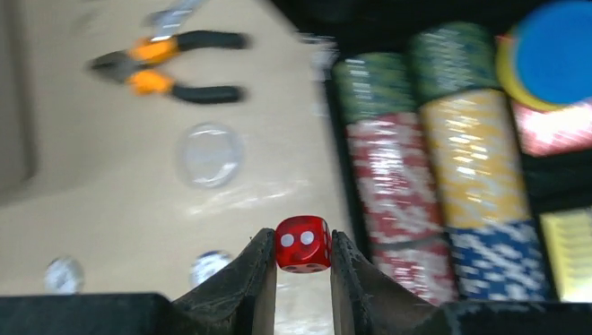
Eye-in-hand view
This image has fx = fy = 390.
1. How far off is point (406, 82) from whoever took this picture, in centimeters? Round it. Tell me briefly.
From the viewpoint of this photo, point (406, 82) is 21 cm away.
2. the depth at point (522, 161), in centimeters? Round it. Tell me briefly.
In this image, the depth of point (522, 161) is roughly 20 cm.
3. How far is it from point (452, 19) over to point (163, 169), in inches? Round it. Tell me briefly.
Taking depth into account, point (452, 19) and point (163, 169) are 9 in apart.
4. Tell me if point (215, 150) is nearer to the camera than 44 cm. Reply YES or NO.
YES
